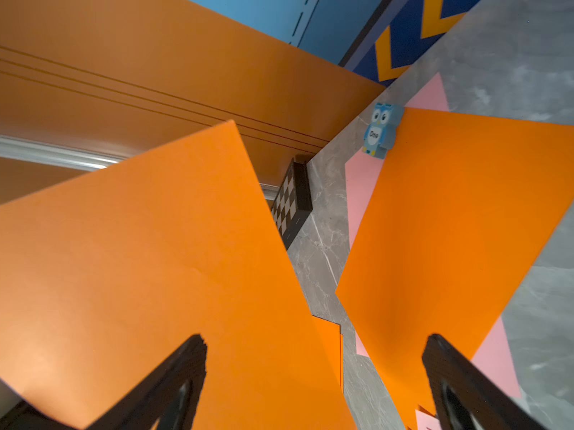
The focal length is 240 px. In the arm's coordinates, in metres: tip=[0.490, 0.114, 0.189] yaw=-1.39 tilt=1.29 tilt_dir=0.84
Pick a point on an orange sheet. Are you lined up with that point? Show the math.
Orange sheet: at (481, 181)
Spot straight below the gripper: (554, 337)
Gap right in the image: about -0.017 m
Gap up in the image: about 0.119 m
Image right, in the arm's axes = (cos(yaw), sin(yaw)) = (cos(-1.39), sin(-1.39)) = (0.180, -0.984)
Image up, in the arm's axes = (-sin(yaw), cos(yaw)) = (0.984, 0.180)
Move = gap right * image right + gap up * image up = -0.017 * (0.180, -0.984) + 0.119 * (0.984, 0.180) = (0.114, 0.038) m
Target = tip + move = (0.490, 0.114) + (0.114, 0.038) = (0.604, 0.152) m
Distance to move = sqrt(0.114^2 + 0.038^2) = 0.120 m
Lined up (within 0.02 m)? 0.120 >= 0.02, so no
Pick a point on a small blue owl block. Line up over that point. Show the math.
Small blue owl block: at (381, 133)
Spot straight below the gripper: (554, 337)
Gap right in the image: about -0.114 m
Gap up in the image: about 0.234 m
Image right, in the arm's axes = (cos(yaw), sin(yaw)) = (cos(-1.39), sin(-1.39)) = (0.180, -0.984)
Image up, in the arm's axes = (-sin(yaw), cos(yaw)) = (0.984, 0.180)
Move = gap right * image right + gap up * image up = -0.114 * (0.180, -0.984) + 0.234 * (0.984, 0.180) = (0.210, 0.154) m
Target = tip + move = (0.490, 0.114) + (0.210, 0.154) = (0.700, 0.268) m
Distance to move = sqrt(0.210^2 + 0.154^2) = 0.260 m
Already lined up (within 0.02 m)? 0.260 >= 0.02, so no
